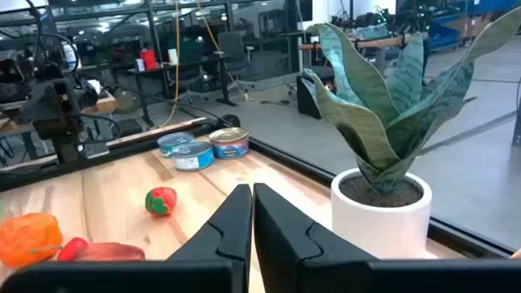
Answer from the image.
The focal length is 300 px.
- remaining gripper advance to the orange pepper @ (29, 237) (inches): 8.3
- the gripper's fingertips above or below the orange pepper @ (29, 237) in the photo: above
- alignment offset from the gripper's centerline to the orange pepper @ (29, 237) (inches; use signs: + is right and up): [-10.1, -6.9]
